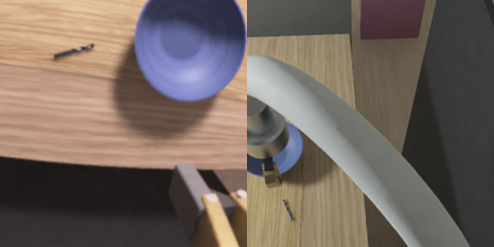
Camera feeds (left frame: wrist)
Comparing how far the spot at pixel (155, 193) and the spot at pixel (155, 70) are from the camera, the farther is the spot at pixel (155, 193).
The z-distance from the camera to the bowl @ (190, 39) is 367 mm.
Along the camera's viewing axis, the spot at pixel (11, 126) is 381 mm out.
